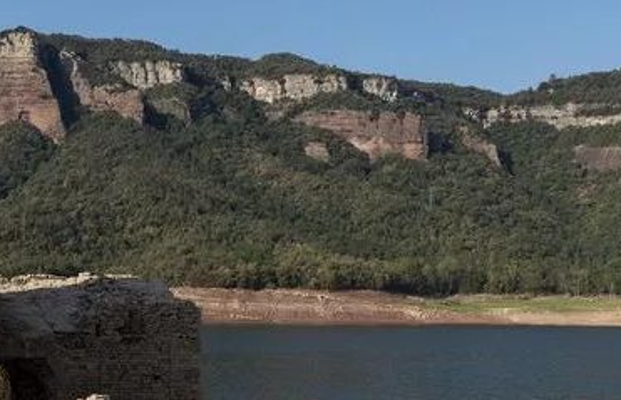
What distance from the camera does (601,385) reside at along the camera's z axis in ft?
166

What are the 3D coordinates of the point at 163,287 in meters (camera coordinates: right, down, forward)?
(-3.26, 1.93, 28.75)

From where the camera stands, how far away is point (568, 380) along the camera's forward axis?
173 ft

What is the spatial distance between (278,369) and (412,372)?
18.6 feet

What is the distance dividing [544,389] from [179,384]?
23942mm

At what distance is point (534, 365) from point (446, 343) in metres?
17.1

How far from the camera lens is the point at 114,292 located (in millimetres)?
27958

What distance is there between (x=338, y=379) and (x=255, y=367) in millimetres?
5034

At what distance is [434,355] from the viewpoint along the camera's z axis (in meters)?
66.1

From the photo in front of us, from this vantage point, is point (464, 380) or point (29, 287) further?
point (464, 380)

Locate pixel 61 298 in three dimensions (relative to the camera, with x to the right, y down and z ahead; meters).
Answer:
(-5.29, 2.10, 27.54)

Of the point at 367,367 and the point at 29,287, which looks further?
the point at 367,367

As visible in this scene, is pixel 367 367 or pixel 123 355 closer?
pixel 123 355

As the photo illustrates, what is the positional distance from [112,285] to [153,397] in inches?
102

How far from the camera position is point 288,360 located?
59230 millimetres

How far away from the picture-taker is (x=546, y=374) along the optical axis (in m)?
56.0

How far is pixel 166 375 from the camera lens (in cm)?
2794

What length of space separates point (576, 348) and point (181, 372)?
50.9 metres

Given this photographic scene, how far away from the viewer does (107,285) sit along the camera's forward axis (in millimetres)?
28199

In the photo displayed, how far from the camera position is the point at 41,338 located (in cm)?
2657

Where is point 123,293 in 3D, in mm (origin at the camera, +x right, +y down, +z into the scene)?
(-4048, 2028, 28018)
